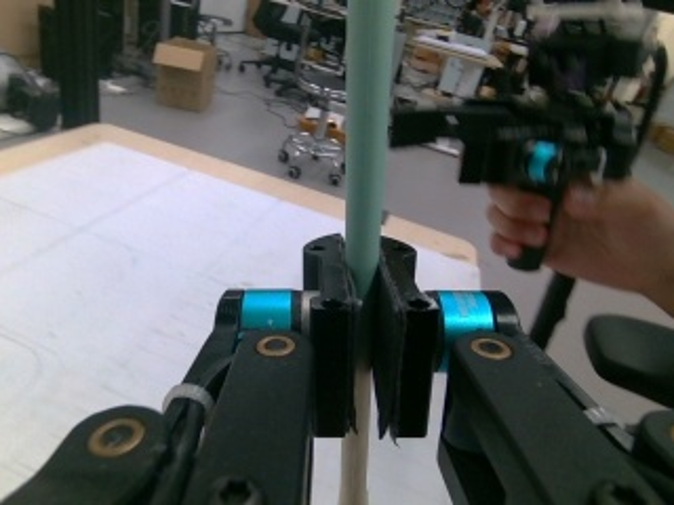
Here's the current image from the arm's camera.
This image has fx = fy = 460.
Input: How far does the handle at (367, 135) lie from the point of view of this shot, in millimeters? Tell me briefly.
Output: The handle at (367, 135) sits 80 mm from the camera.
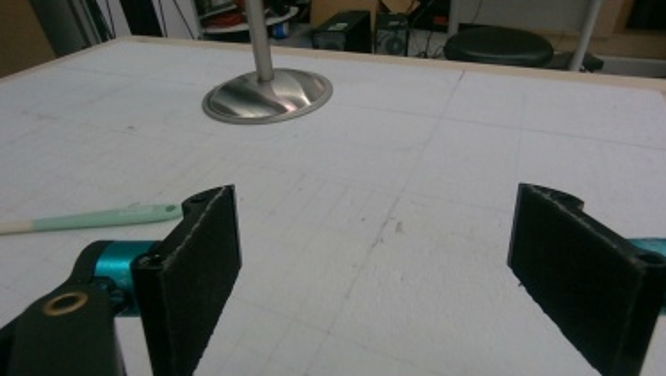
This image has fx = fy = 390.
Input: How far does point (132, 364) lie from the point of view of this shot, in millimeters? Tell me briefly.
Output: Point (132, 364) sits 189 mm from the camera.
